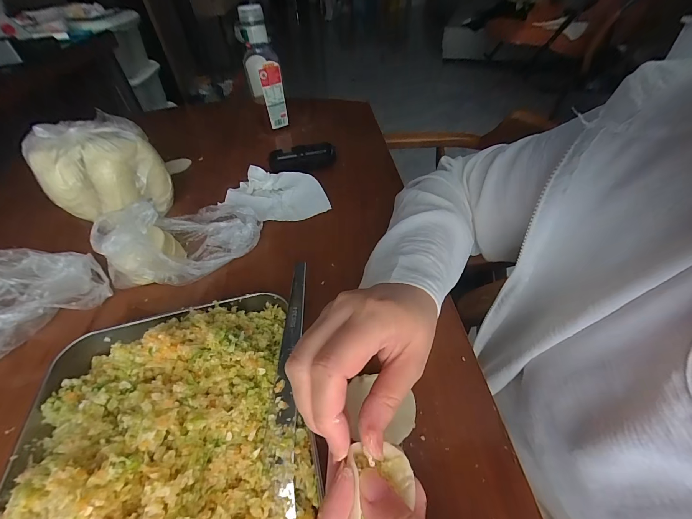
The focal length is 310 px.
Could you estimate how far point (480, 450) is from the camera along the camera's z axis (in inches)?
9.19

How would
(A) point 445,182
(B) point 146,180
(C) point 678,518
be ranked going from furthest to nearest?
(B) point 146,180 → (A) point 445,182 → (C) point 678,518

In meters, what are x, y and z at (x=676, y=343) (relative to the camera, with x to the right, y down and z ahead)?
(0.205, 0.052, 0.192)

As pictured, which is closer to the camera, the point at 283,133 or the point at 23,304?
the point at 23,304

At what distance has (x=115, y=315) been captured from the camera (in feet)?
1.17

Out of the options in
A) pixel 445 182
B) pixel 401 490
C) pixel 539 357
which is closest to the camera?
pixel 401 490

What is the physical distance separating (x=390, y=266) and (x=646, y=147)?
0.630 feet

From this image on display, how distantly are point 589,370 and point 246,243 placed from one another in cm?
36.7

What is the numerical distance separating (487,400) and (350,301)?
16.5 centimetres

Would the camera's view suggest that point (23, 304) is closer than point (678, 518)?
No

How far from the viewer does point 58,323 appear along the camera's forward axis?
34.1 cm

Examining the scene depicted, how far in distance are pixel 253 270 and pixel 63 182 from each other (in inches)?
10.45

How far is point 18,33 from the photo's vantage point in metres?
0.91

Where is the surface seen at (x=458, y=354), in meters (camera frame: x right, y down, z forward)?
(0.103, 0.087, 0.285)

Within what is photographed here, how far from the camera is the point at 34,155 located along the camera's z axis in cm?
38.0

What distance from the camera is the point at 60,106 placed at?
0.87 meters

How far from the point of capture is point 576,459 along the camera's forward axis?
24.8cm

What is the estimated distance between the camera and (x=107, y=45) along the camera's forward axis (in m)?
1.03

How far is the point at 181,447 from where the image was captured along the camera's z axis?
0.18 m

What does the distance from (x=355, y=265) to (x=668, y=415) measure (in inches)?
10.80

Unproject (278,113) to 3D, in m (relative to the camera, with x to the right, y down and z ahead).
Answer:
(-0.139, -0.300, 0.637)

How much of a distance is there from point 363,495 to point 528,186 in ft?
0.96

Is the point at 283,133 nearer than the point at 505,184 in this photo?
No
